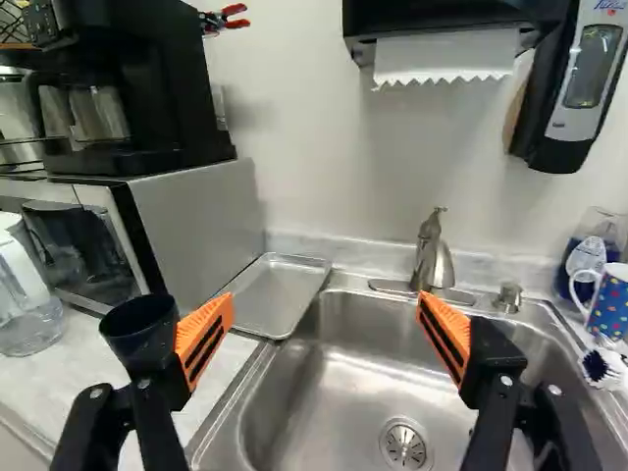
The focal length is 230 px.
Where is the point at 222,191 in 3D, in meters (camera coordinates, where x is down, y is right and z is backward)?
(-0.131, -0.240, -0.555)

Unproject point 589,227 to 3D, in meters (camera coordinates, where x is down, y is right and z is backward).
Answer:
(-0.045, 0.598, -0.509)

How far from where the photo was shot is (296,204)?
0.74 metres

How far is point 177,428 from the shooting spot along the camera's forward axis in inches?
13.38

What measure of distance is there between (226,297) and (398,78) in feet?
1.37

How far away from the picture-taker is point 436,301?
157mm

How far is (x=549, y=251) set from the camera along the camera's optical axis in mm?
588

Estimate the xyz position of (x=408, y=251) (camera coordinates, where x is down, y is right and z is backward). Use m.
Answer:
(0.014, 0.246, -0.675)

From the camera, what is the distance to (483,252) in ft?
2.06

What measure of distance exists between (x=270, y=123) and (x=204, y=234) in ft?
1.21

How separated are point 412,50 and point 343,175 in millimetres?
332

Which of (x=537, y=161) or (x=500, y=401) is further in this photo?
(x=537, y=161)

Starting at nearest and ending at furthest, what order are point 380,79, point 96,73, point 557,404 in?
point 557,404 → point 380,79 → point 96,73

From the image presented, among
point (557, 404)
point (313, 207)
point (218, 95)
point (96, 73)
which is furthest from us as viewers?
point (313, 207)

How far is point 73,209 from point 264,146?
45.8cm

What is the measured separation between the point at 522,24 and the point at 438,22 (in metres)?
0.11

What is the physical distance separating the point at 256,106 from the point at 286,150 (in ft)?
0.46

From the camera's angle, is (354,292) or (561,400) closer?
(561,400)

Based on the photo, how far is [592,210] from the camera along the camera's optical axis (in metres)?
0.50

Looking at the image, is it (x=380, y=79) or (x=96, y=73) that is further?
(x=96, y=73)

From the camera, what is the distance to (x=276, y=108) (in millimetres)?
636

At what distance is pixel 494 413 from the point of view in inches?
3.59

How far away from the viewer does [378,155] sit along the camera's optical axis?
2.011ft
